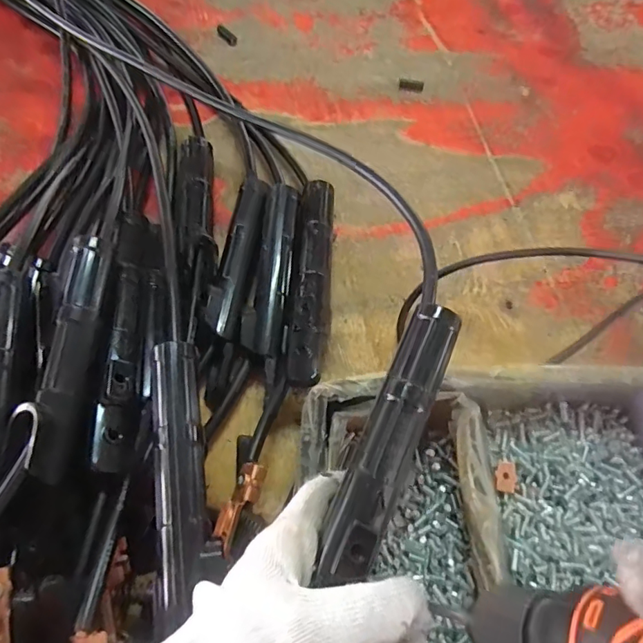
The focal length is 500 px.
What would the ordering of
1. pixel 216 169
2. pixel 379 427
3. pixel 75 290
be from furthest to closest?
pixel 216 169, pixel 75 290, pixel 379 427

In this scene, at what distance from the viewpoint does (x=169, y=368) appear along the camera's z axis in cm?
29.6

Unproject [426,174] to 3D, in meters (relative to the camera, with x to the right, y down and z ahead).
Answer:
(0.103, -0.143, 0.488)

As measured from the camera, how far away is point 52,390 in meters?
0.28

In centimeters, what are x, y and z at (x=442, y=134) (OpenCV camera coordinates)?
(12.5, -19.3, 51.6)

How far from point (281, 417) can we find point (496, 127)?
38.2 centimetres

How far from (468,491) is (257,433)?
0.14m

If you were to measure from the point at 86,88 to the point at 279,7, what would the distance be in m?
0.26

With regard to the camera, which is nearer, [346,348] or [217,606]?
[217,606]

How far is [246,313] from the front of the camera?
372 mm

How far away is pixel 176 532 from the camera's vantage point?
0.846 ft

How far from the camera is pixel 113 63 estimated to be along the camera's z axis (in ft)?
1.61

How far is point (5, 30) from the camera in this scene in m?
0.52

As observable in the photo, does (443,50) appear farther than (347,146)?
Yes

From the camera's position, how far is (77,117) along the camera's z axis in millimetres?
470

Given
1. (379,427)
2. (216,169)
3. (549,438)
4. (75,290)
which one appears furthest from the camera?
(216,169)

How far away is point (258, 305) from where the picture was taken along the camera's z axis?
0.38 meters

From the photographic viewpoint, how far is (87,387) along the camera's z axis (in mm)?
292

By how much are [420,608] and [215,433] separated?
0.18m

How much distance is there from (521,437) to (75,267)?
0.33 metres

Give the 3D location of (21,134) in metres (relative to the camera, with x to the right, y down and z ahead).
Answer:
(-0.284, -0.177, 0.474)

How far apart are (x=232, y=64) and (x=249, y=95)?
0.168 ft

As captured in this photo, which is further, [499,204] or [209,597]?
[499,204]
